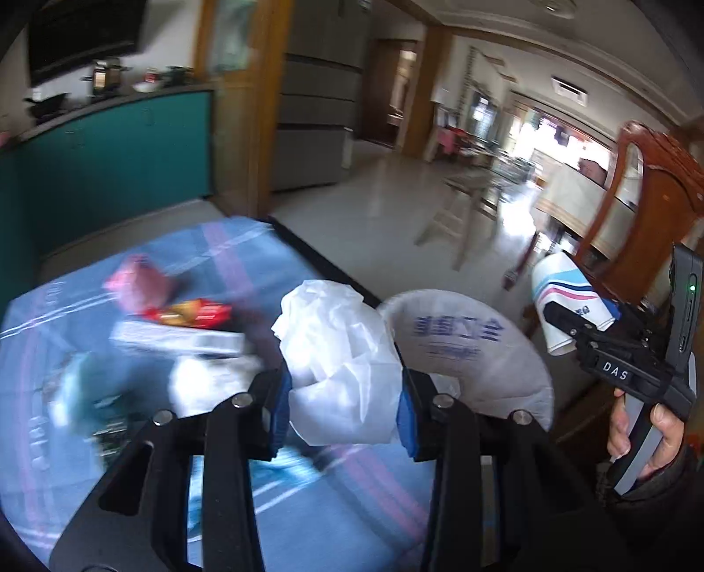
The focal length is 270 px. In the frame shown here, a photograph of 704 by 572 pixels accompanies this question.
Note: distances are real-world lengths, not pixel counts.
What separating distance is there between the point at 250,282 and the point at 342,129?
6.174 ft

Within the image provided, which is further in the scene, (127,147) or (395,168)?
(395,168)

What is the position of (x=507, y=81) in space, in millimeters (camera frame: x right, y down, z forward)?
(3485, -4208, 3619)

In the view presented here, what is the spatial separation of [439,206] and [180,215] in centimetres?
198.3

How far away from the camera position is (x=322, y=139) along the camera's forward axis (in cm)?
173.9

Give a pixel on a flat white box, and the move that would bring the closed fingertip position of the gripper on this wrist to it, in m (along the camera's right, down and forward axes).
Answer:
(176, 339), offset (-0.146, 0.016, 0.076)

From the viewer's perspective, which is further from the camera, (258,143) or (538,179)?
(538,179)

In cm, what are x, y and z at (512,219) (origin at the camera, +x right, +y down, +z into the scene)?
(181.6, -66.8, 238.9)

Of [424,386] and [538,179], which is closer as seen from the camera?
[424,386]

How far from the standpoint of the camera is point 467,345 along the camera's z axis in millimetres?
419

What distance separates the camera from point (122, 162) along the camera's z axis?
102.8cm

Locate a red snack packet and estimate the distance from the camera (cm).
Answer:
(194, 313), 23.4 cm

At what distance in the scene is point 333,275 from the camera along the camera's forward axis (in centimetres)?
117.1

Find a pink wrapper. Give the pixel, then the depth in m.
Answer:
(141, 286), 0.241 m

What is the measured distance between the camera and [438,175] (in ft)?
10.19

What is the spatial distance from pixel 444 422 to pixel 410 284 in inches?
47.01

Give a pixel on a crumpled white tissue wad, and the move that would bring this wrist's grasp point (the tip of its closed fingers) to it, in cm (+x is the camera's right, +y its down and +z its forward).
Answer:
[339,348], offset (0.0, -0.9, -2.7)

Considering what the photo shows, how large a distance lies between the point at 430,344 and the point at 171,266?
1.381ft

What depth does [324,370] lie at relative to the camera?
10.1 cm

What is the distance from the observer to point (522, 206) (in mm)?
3009

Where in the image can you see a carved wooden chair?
(651,207)

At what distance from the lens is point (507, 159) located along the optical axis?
4142 mm
